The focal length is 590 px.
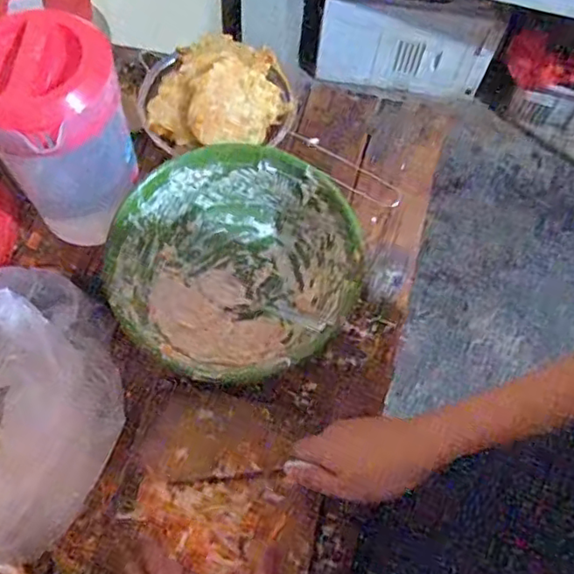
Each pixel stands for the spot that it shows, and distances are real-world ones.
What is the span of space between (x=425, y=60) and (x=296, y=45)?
0.363 metres

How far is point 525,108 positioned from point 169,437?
1559 millimetres

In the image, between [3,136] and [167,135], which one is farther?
[167,135]

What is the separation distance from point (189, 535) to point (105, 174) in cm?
33.8

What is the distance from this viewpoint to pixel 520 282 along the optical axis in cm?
158.6

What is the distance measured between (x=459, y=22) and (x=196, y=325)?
1.302 metres

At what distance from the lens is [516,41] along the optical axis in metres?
1.584

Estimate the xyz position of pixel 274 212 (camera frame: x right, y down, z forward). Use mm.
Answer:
(-15, -82, 650)

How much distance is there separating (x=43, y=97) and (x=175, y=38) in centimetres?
122.0

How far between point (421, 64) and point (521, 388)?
90.9cm

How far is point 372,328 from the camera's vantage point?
2.048ft

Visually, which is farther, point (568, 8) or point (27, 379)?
point (568, 8)

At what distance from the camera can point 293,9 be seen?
1.526 m

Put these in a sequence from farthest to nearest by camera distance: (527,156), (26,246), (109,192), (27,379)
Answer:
1. (527,156)
2. (26,246)
3. (109,192)
4. (27,379)

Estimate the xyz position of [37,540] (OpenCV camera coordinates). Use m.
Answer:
(-0.199, 0.201, 0.464)

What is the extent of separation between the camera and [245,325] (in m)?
0.614

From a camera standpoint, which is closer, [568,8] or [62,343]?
[62,343]

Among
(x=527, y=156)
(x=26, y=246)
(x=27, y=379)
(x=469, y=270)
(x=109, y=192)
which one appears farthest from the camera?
(x=527, y=156)

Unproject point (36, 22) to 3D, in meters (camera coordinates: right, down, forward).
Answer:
(-0.209, -0.221, 0.472)

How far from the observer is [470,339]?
1.467m

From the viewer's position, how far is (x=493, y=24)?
60.35 inches

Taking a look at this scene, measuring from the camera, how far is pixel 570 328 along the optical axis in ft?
5.141

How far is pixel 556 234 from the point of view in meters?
1.675
